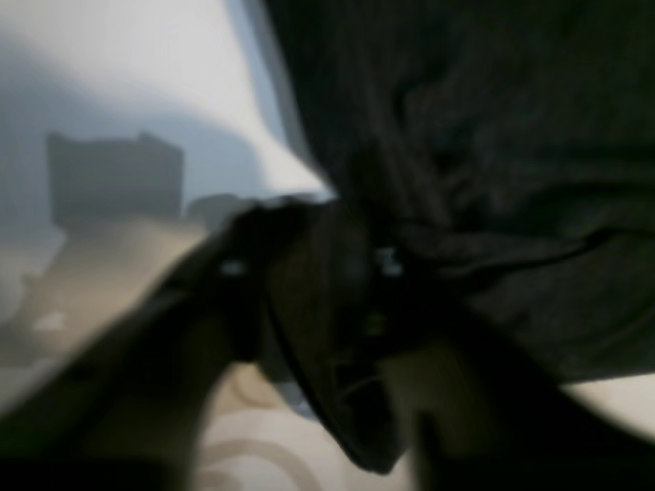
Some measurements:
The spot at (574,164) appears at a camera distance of 4.9 inches.
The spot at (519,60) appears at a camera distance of 4.4 inches.
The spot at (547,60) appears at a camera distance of 4.4 inches.
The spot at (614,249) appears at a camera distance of 5.2 inches.
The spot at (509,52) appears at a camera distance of 4.3 inches.
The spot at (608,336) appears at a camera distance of 5.6 inches.
